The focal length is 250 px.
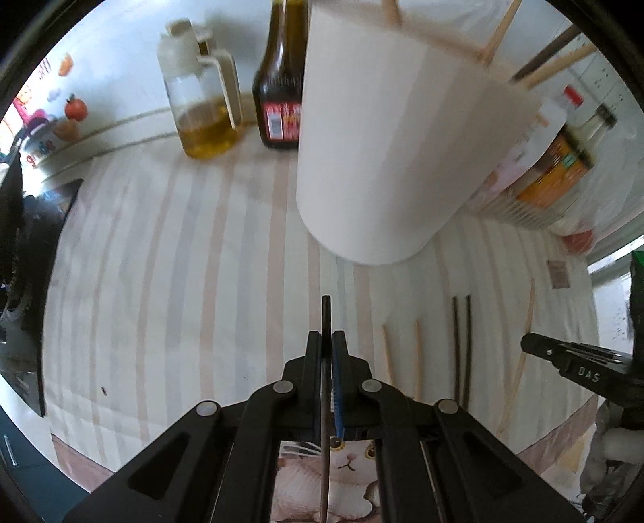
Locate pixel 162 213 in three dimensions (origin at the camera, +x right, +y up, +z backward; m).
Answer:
(-0.195, 0.066, -0.238)

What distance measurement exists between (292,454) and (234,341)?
123 mm

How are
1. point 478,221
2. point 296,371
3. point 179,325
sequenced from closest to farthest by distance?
1. point 296,371
2. point 179,325
3. point 478,221

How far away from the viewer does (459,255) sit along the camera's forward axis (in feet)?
0.88

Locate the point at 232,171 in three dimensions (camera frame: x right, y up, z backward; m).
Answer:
(-0.113, 0.119, -0.265)

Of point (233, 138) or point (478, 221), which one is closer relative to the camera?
point (233, 138)

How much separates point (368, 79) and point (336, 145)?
0.174 ft

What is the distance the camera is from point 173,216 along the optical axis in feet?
0.78

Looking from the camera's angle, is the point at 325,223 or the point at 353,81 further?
the point at 325,223

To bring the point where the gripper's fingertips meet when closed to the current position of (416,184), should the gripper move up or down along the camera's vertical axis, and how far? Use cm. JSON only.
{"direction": "up", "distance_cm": 8.9}

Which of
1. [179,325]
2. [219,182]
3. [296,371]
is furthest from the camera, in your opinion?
[219,182]

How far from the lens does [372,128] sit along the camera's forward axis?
0.11 m

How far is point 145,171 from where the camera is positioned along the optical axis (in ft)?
0.83

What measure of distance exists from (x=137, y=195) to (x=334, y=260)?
27.5 centimetres

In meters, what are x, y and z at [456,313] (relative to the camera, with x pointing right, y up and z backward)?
(0.150, -0.051, -0.245)

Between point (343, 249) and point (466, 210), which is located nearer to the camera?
point (343, 249)

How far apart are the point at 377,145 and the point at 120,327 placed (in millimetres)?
301

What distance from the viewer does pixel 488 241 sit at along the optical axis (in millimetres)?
284

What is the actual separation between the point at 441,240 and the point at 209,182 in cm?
29.3

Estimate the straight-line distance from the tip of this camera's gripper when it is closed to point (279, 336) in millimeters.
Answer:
101

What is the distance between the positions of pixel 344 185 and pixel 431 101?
8.9 cm

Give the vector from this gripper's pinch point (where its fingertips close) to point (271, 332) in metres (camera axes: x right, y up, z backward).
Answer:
(-0.050, -0.024, -0.087)

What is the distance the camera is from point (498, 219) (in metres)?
0.30

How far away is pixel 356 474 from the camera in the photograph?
177 millimetres

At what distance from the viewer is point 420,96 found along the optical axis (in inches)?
3.33

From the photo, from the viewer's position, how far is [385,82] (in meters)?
0.09

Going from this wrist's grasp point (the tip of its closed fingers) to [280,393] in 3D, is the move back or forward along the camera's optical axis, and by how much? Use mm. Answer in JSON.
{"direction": "back", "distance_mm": 63}
